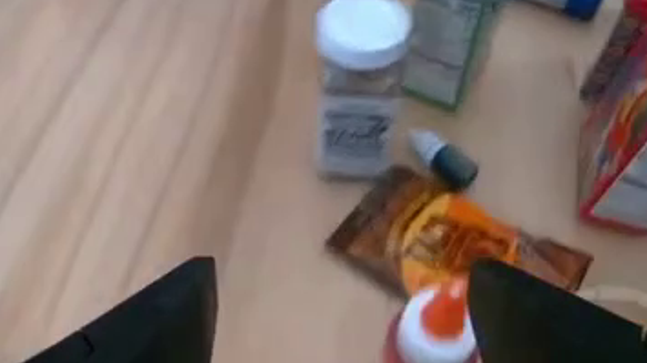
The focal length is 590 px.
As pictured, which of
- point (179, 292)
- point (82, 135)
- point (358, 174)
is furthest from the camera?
point (82, 135)

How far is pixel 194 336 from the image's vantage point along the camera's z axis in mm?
90

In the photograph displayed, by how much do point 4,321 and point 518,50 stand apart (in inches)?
15.02

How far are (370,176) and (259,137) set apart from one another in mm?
79

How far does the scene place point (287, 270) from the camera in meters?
0.327

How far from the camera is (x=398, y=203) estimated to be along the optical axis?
35.3cm

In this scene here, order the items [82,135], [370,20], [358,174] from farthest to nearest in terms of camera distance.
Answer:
[82,135] → [358,174] → [370,20]

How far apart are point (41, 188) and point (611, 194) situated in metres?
0.331

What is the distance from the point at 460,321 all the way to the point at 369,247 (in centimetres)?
13.3

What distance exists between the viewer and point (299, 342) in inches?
11.92

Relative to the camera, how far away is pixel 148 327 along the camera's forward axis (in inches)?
2.97

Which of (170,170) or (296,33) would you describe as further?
(296,33)

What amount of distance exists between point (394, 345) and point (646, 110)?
18.5 cm

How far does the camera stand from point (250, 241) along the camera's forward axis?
0.337 meters

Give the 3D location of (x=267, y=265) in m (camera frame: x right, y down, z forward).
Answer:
(-0.032, 0.047, 0.329)

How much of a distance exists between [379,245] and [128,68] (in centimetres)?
22.6

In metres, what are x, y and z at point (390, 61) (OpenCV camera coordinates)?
(0.032, -0.058, 0.288)

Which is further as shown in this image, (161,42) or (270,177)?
(161,42)

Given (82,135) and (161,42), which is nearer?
(82,135)

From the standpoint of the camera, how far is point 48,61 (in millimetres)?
425

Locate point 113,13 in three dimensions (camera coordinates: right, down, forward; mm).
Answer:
(-166, -132, 458)

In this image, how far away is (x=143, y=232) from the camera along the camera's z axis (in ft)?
1.112

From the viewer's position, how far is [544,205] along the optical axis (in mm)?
357
